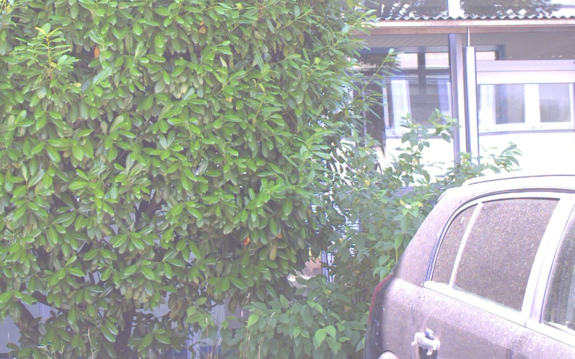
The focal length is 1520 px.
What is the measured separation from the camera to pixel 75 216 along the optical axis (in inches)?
336

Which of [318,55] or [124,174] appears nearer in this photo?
[124,174]

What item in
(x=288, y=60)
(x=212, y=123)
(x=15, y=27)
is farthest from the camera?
(x=288, y=60)

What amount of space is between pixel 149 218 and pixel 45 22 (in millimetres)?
1816

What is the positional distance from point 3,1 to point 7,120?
0.63m

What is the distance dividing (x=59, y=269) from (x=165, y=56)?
1381 mm

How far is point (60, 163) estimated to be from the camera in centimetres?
807

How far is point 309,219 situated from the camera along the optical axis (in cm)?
881

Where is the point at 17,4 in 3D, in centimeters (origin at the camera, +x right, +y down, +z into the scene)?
(-144, -92, 802)

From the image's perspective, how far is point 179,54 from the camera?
8.29 metres

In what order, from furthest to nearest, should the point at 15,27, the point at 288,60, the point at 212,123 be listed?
the point at 288,60 > the point at 212,123 > the point at 15,27

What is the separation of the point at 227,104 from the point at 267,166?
1.54ft

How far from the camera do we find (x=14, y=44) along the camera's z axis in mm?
7957

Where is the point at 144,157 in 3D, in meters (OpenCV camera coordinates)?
(-0.78, -0.12, 8.26)

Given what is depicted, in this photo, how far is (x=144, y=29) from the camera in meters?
8.10

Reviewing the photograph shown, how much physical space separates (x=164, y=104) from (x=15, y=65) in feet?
2.76

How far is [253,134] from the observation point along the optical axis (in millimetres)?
8497

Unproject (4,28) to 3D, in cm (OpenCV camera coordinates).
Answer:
(-149, -79, 794)

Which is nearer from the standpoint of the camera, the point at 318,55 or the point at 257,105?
the point at 257,105

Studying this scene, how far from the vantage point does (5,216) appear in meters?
8.27

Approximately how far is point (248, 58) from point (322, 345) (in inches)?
67.1

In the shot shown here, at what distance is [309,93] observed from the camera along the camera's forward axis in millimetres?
8748

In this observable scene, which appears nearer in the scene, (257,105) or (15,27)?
(15,27)
